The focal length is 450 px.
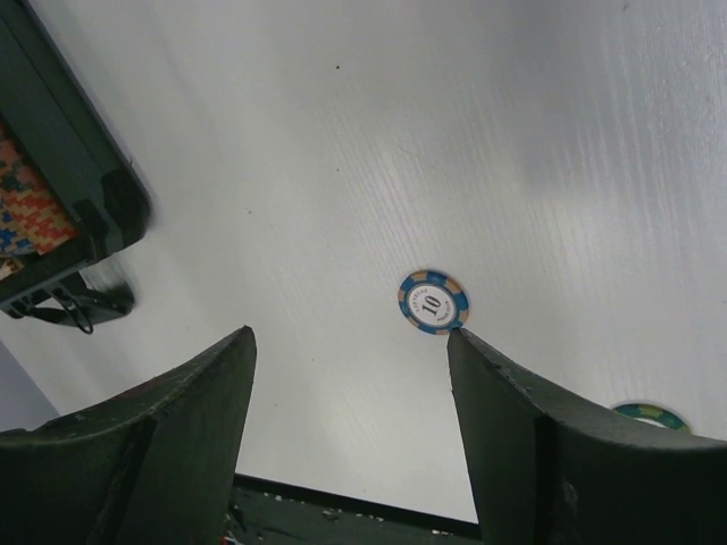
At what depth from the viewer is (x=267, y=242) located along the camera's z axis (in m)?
0.282

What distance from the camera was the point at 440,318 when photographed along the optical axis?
0.248 meters

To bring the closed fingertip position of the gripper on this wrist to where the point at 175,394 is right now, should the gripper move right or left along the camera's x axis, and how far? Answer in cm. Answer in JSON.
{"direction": "left", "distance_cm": 3.4}

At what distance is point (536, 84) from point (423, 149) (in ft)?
0.178

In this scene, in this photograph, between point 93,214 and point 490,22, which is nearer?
point 490,22

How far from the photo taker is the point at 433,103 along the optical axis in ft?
0.627

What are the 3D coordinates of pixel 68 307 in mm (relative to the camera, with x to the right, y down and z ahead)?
(-275, 29, 412)

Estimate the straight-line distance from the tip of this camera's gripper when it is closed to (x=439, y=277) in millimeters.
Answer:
98

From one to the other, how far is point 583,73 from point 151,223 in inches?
11.56

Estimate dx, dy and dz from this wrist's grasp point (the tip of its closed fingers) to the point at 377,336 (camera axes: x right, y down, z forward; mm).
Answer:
(13, 17, 129)

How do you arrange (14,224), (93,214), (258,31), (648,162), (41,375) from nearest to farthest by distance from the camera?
(648,162), (258,31), (93,214), (14,224), (41,375)

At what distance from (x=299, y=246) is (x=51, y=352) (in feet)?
1.603

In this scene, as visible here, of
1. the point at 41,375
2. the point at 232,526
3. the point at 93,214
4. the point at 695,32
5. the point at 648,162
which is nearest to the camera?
the point at 695,32

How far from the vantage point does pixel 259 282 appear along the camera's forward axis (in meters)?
0.305

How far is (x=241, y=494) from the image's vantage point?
500 mm

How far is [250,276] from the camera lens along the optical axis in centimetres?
30.7

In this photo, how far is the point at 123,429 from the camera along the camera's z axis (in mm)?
67

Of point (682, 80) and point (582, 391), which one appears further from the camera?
point (582, 391)

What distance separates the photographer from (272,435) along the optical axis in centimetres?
40.5

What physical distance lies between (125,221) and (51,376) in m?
0.468

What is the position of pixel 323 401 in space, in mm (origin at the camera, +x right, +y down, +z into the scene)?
(-31, 96, 341)

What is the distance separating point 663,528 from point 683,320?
171mm

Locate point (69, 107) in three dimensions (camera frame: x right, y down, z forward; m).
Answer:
(-0.187, -0.108, 0.281)

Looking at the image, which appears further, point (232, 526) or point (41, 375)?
point (41, 375)

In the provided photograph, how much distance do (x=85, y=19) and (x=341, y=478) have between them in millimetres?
380

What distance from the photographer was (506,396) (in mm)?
92

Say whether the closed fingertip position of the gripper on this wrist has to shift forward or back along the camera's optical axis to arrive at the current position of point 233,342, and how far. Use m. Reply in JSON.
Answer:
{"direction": "back", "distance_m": 0.025}
